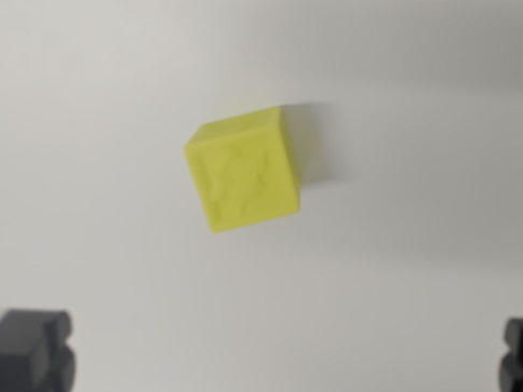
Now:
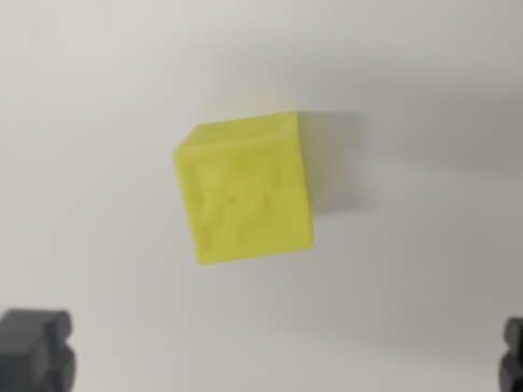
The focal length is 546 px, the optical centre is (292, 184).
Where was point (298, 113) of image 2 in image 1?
[281, 107]
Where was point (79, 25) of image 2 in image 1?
[99, 53]
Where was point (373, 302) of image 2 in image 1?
[359, 255]
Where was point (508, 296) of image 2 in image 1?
[469, 239]
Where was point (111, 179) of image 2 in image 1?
[137, 174]
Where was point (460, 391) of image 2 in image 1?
[439, 322]
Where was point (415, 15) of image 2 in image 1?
[367, 19]
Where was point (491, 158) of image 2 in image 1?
[441, 127]
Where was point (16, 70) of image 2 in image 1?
[53, 94]
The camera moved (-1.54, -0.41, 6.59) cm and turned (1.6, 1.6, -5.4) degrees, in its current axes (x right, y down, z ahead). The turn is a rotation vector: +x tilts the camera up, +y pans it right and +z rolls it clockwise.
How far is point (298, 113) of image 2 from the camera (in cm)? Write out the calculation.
In image 1: (281, 107)
Lens distortion: small
Corrected for the turn = (281, 107) rotated by (-1.6, -1.6, 5.4) degrees = (272, 121)
Shift in x = 272 - 298 = -26 px
Pixels from centre = 272 - 292 = -20 px
Depth = (focal length * move right - pixels from centre * move ahead) / shift = (546 * (-1.54) - (-20) * 6.59) / (-26) = (-840.84 - (-131.8)) / (-26) = -709.04 / (-26) = 27.3 cm
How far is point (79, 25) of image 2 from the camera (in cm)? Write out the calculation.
In image 1: (99, 53)
Lens distortion: small
Corrected for the turn = (99, 53) rotated by (-1.6, -1.6, 5.4) degrees = (96, 49)
Shift in y = 49 - 25 = 24 px
Pixels from centre = 49 - 184 = -135 px
Depth = (focal length * move down - pixels from centre * move ahead) / shift = (546 * (-0.41) - (-135) * 6.59) / 24 = (-223.86 - (-889.65)) / 24 = 665.79 / 24 = 27.7 cm
